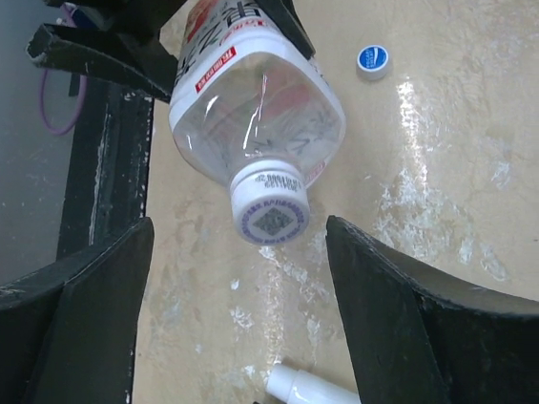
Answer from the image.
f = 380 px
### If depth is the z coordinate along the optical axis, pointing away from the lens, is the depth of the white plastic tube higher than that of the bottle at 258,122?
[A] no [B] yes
B

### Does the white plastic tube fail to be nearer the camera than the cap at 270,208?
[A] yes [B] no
A

